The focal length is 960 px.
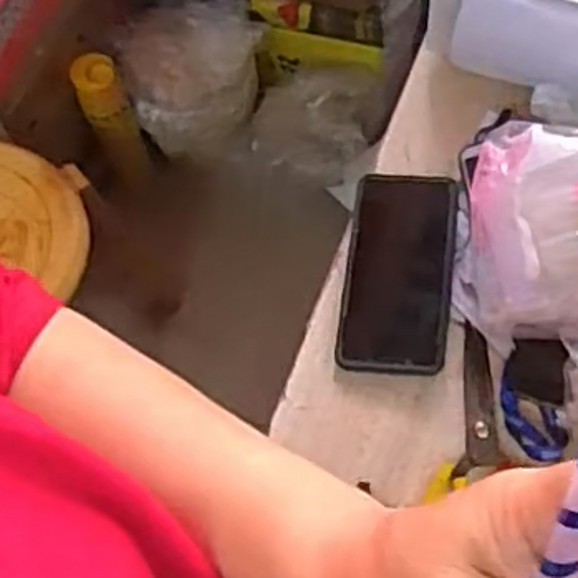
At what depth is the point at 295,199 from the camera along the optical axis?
4.795 ft

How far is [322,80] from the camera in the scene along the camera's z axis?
58.24 inches

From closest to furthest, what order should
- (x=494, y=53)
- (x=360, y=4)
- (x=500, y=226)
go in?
(x=500, y=226) → (x=494, y=53) → (x=360, y=4)

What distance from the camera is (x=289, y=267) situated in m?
1.433

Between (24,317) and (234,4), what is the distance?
1156mm

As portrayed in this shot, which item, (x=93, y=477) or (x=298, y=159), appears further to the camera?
(x=298, y=159)

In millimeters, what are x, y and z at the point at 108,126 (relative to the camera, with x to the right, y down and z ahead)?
(-257, -235, 1416)

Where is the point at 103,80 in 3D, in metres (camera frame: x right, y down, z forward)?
(-0.259, -0.296, 1.386)

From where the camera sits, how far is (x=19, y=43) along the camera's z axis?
1.263 metres

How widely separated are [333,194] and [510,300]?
0.898 meters

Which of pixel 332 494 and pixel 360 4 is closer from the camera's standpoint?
pixel 332 494

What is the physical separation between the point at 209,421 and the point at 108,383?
0.141 feet

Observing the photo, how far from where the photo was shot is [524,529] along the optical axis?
0.286m

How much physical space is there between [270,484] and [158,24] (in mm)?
1275

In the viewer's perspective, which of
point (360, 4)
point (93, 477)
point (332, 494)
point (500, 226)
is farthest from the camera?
point (360, 4)

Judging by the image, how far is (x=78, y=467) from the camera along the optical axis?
0.969 feet

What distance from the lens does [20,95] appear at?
4.271 ft

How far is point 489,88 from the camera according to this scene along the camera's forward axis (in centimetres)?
72.6

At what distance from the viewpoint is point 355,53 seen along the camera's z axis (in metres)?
1.463

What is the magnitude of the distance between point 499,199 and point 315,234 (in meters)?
0.845

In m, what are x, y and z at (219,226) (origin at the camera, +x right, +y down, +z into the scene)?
(-0.102, -0.095, 1.458)

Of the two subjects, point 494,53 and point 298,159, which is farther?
point 298,159

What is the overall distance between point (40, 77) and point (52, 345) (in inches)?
39.46
